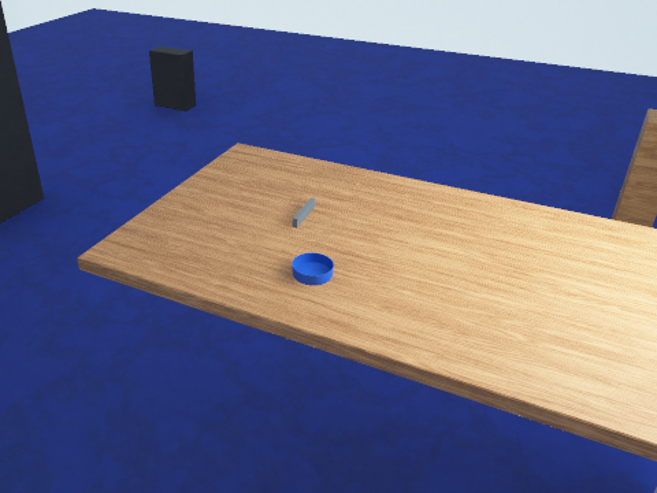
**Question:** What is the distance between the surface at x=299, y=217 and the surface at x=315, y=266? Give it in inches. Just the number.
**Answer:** 6.1

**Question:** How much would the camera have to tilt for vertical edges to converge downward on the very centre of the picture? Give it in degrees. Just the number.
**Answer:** 58

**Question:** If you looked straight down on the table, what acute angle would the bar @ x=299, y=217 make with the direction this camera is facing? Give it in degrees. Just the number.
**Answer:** 19

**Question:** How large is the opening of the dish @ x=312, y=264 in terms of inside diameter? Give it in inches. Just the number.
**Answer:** 2.8

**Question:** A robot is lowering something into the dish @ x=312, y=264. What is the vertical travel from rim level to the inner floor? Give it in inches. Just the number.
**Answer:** 0.8

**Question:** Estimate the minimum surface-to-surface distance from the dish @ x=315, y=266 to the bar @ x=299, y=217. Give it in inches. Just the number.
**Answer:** 5.0

